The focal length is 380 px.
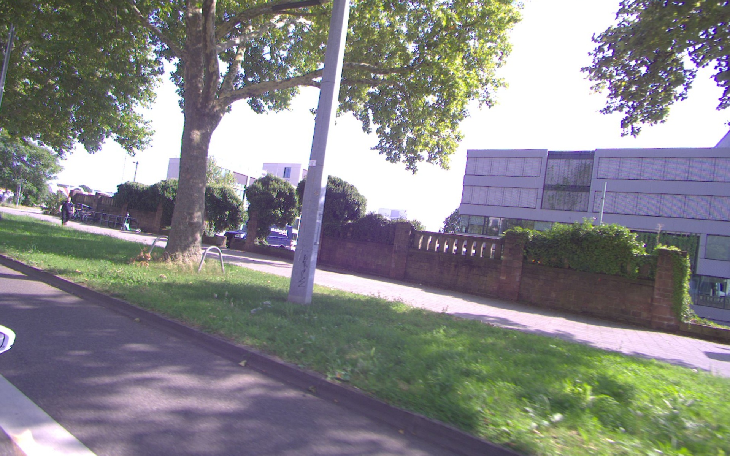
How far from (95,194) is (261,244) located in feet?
65.0

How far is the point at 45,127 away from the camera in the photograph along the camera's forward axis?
2215 cm

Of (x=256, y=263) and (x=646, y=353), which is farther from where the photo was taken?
(x=256, y=263)

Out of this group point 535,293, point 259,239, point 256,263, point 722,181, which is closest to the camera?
point 535,293

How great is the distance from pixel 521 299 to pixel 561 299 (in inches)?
52.2

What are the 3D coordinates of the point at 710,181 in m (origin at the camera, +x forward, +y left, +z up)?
(37.78, -34.58, 5.55)

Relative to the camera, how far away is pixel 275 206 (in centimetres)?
2135

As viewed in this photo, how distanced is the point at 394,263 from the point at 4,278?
12.6m

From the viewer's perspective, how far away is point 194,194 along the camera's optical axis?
996 centimetres

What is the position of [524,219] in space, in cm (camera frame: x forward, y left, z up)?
(4641, -1946, 224)

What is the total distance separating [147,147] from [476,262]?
19.8 m

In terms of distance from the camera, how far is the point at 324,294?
931cm

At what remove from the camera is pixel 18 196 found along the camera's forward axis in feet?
169

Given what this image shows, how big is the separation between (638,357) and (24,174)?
7003cm

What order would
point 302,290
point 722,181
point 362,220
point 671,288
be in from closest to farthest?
point 302,290 < point 671,288 < point 362,220 < point 722,181

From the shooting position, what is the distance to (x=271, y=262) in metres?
16.7

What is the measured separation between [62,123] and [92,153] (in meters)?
2.44

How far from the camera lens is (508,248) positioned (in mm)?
14277

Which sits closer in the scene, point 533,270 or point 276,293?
point 276,293

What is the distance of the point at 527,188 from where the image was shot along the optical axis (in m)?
46.4

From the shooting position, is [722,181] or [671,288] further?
[722,181]

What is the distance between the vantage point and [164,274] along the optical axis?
8.55 meters

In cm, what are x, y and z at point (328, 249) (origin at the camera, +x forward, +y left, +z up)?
(1863, 191, -56)
